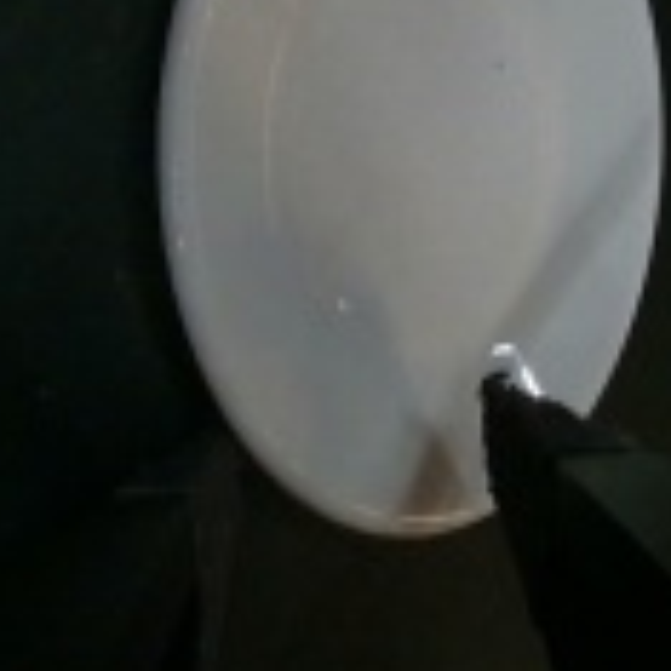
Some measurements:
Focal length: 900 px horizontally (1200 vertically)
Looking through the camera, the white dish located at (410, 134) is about 15.9 centimeters away.
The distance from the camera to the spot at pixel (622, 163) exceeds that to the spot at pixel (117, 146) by 3.5 centimeters.
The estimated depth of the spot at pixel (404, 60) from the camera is 15.6 centimeters.
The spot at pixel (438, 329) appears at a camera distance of 16.6 centimeters.
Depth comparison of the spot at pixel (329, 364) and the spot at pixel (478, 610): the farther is the spot at pixel (478, 610).
